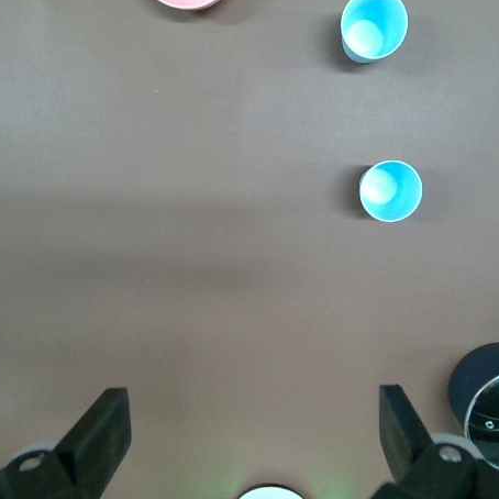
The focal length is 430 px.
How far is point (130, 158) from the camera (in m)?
0.609
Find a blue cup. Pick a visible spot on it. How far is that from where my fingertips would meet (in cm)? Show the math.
Where the fingertips would meet: at (256, 391), depth: about 16.4 cm
Blue cup: at (375, 15), depth: about 53.6 cm
Forward = object depth - fingertip depth = 53.6 - 16.4 = 37.2 cm
Right of the fingertips: about 12.7 cm
Down from the fingertips: about -34.0 cm
Straight-line distance = sqrt(forward^2 + right^2 + down^2) = sqrt(37.2^2 + 12.7^2 + (-34.0)^2) = 52.0 cm
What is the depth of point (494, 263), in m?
0.621
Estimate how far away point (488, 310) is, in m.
0.636
